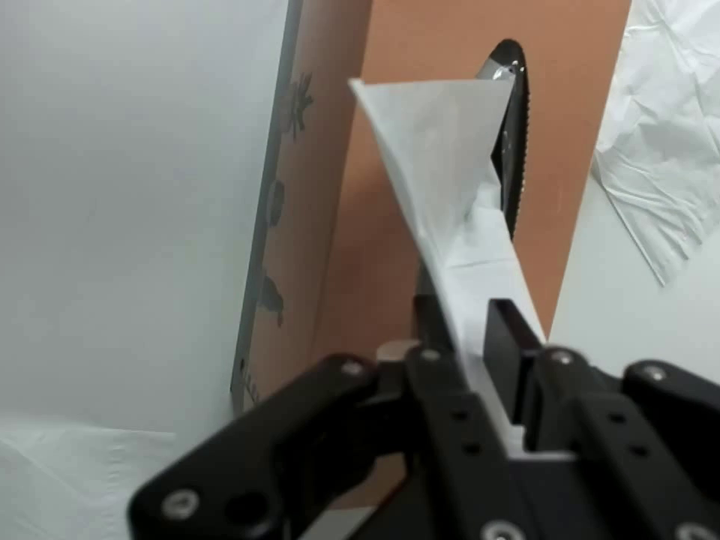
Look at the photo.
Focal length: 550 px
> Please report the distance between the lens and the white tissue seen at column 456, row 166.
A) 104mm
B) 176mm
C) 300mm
B
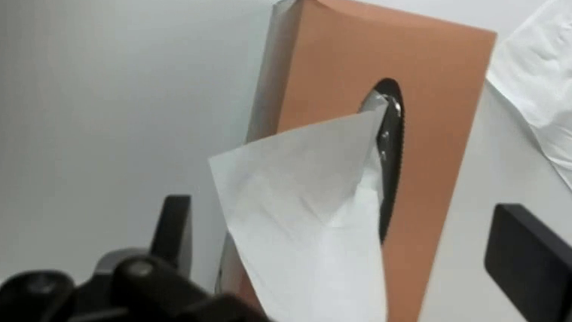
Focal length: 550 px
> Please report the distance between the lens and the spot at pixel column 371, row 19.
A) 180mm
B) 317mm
B
